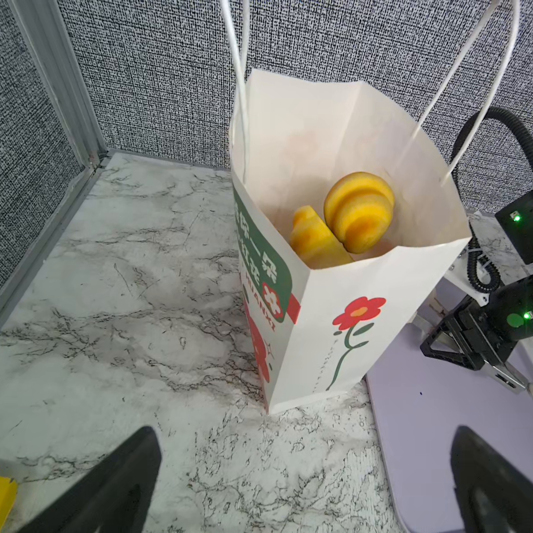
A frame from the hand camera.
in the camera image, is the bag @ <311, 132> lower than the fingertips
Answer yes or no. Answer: no
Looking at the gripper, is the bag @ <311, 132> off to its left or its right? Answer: right
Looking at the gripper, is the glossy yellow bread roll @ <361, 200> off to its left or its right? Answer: right
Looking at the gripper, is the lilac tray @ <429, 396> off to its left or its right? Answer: right
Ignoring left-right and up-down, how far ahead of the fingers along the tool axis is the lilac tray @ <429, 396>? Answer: 21.7 centimeters
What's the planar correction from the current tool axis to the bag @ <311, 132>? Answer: 1.3 centimeters right and 7.0 centimeters up
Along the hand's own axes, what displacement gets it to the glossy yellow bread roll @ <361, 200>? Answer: 5.1 centimeters right, 2.7 centimeters up and 17.6 centimeters forward
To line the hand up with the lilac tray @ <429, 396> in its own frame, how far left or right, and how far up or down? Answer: 17.2 centimeters right and 22.6 centimeters down
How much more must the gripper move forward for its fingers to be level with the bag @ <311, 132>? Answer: 27.0 centimeters
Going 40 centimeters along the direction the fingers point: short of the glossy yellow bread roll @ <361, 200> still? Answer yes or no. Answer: no
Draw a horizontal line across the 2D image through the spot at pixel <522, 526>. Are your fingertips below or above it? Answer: above
